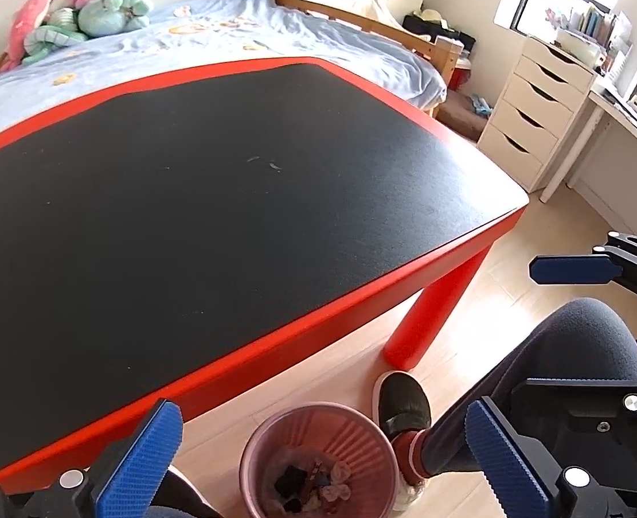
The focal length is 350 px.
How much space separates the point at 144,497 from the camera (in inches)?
2.74

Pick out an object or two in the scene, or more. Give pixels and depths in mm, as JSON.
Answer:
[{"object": "pink ribbed waste bin", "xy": [320, 427], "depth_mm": 489}, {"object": "black tabletop", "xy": [183, 206], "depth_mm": 282}]

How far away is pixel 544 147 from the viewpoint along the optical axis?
1.247 metres

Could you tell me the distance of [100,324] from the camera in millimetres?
198

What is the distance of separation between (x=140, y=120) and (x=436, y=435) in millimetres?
559

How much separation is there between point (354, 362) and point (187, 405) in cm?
56.7

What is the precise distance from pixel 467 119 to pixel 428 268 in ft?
5.529

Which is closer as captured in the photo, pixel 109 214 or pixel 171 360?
pixel 171 360

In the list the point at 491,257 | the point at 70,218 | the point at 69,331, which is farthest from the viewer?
the point at 491,257

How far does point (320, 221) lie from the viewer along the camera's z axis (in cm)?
29.4

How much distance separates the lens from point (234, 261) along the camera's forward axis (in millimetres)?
251

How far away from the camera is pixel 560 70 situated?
1.037m

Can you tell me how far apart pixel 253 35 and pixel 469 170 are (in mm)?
915

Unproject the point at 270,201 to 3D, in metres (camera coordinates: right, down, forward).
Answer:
(-0.041, -0.050, 0.300)

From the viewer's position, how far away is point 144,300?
0.216 metres

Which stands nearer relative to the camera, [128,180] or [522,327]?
[128,180]

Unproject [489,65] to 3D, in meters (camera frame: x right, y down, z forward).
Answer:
(1.031, -1.238, 1.772)

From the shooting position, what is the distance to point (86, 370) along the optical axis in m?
0.176
